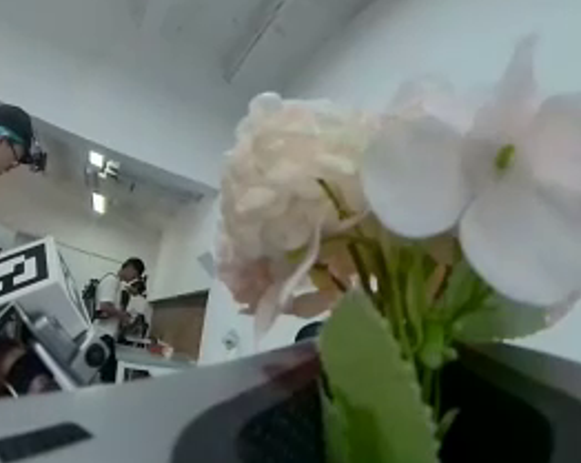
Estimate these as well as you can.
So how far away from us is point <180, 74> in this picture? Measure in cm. 286.2 centimetres
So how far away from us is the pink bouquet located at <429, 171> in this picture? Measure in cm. 7.4 centimetres
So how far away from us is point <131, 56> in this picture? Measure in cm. 270.3 centimetres
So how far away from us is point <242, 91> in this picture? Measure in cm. 309.5 centimetres
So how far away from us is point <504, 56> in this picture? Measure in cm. 81.6 centimetres
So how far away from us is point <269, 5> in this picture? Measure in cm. 229.7 centimetres
